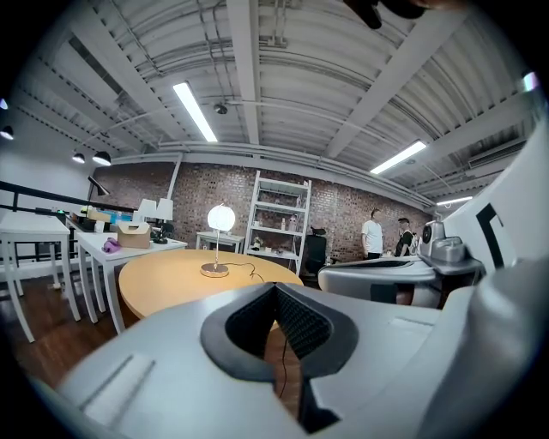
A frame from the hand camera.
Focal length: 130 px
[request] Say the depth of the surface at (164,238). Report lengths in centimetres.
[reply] 95.1 centimetres
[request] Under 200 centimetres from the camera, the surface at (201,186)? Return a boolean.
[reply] false
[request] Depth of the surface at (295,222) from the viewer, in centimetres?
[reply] 232.8 centimetres
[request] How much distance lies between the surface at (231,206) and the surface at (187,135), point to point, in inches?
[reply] 87.3 inches
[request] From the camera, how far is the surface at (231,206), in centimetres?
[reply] 279.2 centimetres
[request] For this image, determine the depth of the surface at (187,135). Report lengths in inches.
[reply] 100.9 inches
